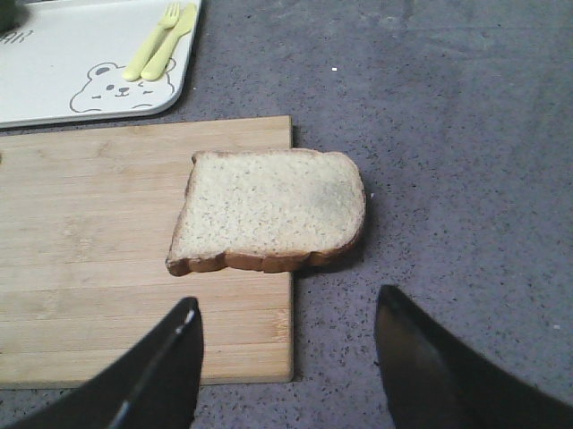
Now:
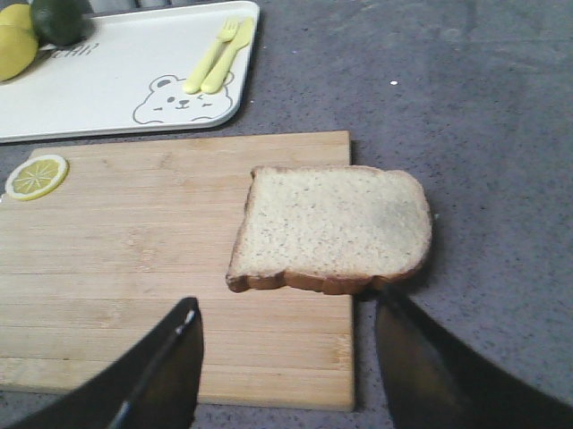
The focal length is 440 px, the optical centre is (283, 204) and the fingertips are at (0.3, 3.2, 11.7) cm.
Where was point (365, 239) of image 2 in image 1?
[303, 218]
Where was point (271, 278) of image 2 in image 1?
[212, 260]
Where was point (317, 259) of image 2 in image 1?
[257, 239]
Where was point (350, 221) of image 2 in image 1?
[289, 201]
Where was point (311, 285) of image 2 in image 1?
[251, 265]
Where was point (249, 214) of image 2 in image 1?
[190, 198]
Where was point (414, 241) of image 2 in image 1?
[349, 217]
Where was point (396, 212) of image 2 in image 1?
[333, 191]
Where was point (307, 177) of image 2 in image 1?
[248, 161]
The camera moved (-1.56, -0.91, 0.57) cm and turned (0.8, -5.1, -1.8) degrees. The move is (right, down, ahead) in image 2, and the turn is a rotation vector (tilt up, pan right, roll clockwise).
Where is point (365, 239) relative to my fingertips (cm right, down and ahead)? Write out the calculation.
Same point in image 1: (303, 218)
Lens distortion: small
Corrected for the turn = (303, 218) rotated by (-0.8, 5.1, 1.8) degrees = (342, 226)
Parallax in x = 342 - 365 = -23 px
Pixels from centre = 342 - 283 = 59 px
Depth = (focal length * move right - pixels from centre * move ahead) / parallax = (440 * (-1.56) - 59 * 0.57) / (-23) = (-686.4 - 33.63) / (-23) = -720.03 / (-23) = 31.3 cm
Right of the camera = (x - centre x) * depth / focal length = (365 - 283) * 31.3 / 440 = 5.8 cm
Down from the camera = (y - centre y) * depth / focal length = (239 - 204) * 31.3 / 440 = 2.5 cm
From the fingertips = (right, down, depth) - fingertips = (5.8, 2.5, 31.3) - (0.3, 3.2, 11.7) = (5.5, -0.7, 19.6) cm
Between the fingers? no
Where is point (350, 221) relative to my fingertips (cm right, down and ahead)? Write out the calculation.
Same point in image 1: (289, 201)
Lens distortion: small
Corrected for the turn = (289, 201) rotated by (-0.8, 5.1, 1.8) degrees = (328, 208)
Parallax in x = 328 - 350 = -22 px
Pixels from centre = 328 - 283 = 45 px
Depth = (focal length * move right - pixels from centre * move ahead) / parallax = (440 * (-1.56) - 45 * 0.57) / (-22) = (-686.4 - 25.65) / (-22) = -712.05 / (-22) = 32.4 cm
Right of the camera = (x - centre x) * depth / focal length = (350 - 283) * 32.4 / 440 = 4.9 cm
Down from the camera = (y - centre y) * depth / focal length = (221 - 204) * 32.4 / 440 = 1.3 cm
From the fingertips = (right, down, depth) - fingertips = (4.9, 1.3, 32.4) - (0.3, 3.2, 11.7) = (4.6, -1.9, 20.7) cm
Between the fingers? no
